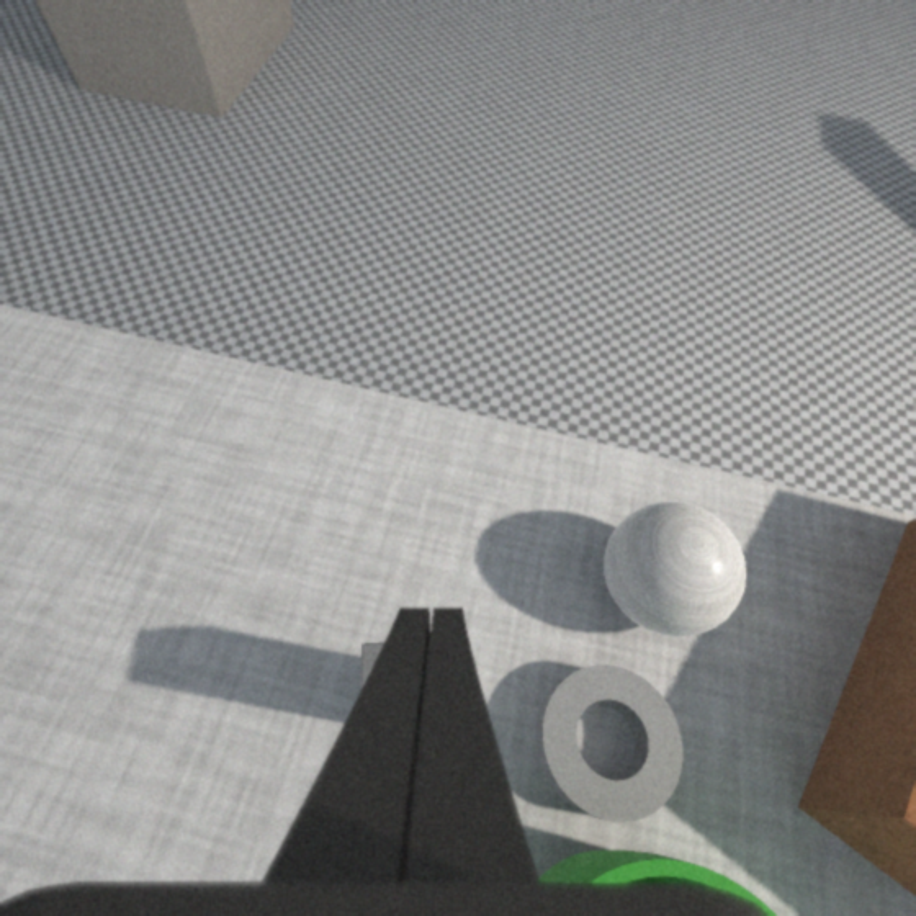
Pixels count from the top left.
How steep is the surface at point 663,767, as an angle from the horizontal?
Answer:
0°
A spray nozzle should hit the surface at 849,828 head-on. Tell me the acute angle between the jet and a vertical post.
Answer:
90°
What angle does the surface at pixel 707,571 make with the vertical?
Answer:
68°
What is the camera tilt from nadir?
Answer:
29°
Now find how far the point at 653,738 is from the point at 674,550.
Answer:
8.4 cm
